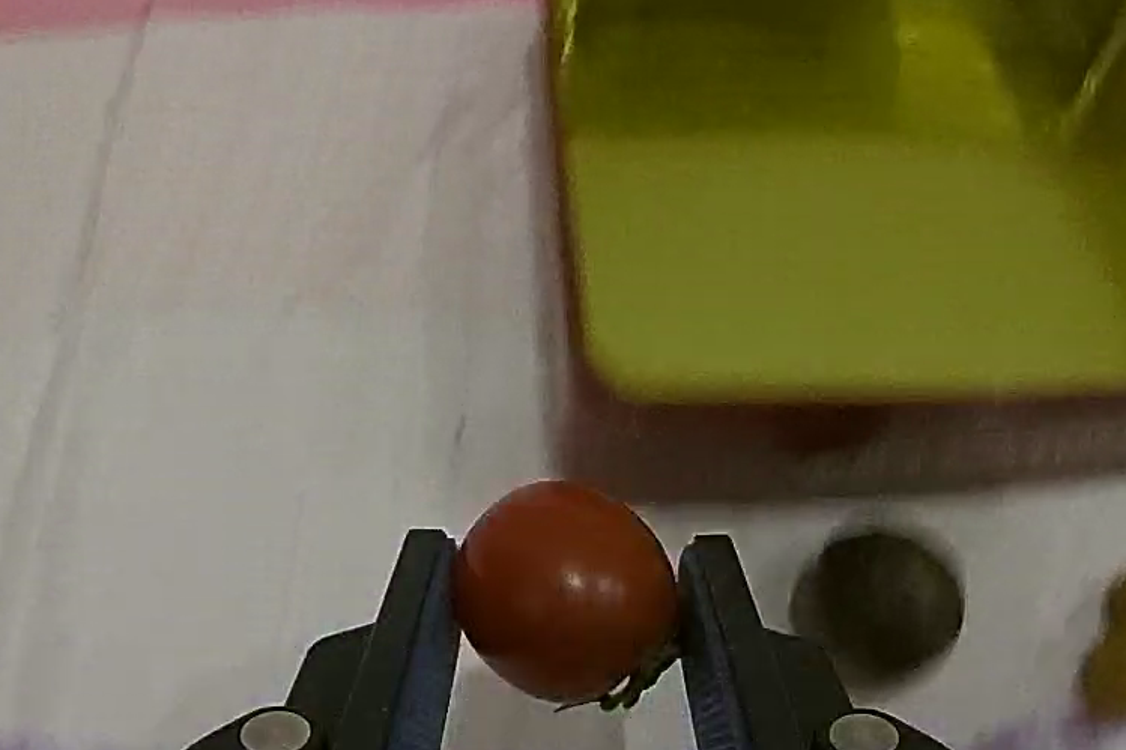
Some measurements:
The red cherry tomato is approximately 30 millimetres in width.
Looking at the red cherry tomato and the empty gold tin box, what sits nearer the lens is the red cherry tomato.
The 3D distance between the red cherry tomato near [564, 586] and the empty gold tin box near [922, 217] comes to 209 millimetres.
